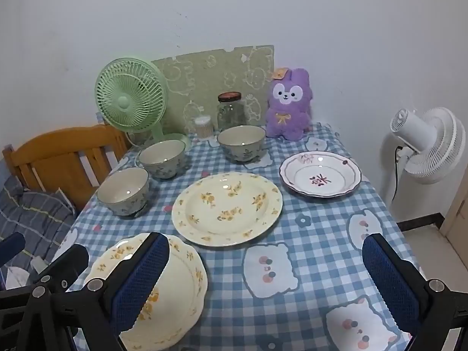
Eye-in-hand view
How wide is the plush toy at <286, 116> where the fingers would close on it in centimeters? Roughly is fine. 12 centimetres
How much distance separates the camera from the plush toy at <286, 116> in centimeters? Roughly is fine. 67 centimetres
Could you estimate how far the flowered plate at <318, 174> is from the camera in centimeters? Roughly is fine. 53 centimetres
